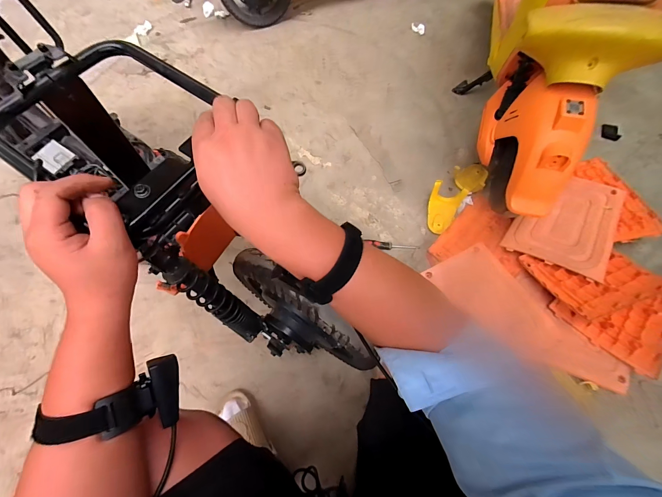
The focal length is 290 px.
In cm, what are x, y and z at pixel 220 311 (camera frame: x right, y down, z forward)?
(-19.4, 11.2, 51.9)

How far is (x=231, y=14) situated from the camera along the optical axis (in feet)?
5.352

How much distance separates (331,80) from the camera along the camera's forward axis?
1434 mm

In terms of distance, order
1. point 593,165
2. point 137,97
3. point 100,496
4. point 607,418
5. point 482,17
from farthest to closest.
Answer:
point 482,17
point 137,97
point 593,165
point 607,418
point 100,496

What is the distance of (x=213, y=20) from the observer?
5.446ft

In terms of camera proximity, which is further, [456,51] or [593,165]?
[456,51]

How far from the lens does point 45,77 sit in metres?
0.380

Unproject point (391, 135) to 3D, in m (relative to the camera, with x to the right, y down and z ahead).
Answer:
(0.267, -0.495, 1.281)

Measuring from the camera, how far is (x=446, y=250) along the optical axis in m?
1.028

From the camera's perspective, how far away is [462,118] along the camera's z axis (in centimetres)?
129.9

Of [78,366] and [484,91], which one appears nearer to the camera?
[78,366]

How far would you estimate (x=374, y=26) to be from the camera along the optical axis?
1.677 meters

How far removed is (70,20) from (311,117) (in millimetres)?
1691

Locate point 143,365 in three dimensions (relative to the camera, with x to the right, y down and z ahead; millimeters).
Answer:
(-531, 332, 832)

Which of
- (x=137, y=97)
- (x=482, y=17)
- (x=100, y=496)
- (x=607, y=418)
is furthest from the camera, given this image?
(x=482, y=17)

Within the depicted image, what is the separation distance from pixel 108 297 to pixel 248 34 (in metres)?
1.827

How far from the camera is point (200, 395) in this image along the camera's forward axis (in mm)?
811

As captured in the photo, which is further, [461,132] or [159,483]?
[461,132]

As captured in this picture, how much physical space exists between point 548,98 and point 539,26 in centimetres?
16.6

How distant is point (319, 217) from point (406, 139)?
1143 millimetres

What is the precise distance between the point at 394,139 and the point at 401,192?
285mm

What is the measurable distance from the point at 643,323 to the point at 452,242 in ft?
2.375

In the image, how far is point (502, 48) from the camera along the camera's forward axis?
3.432 ft
